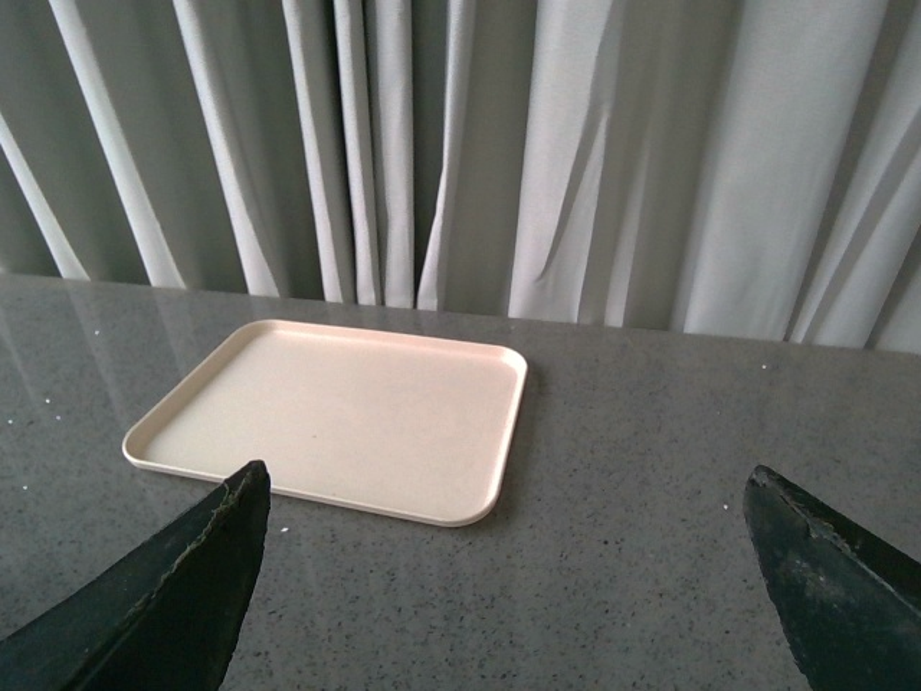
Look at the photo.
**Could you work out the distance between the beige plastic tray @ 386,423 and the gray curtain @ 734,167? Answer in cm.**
37.9

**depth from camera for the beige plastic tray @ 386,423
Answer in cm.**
48.7

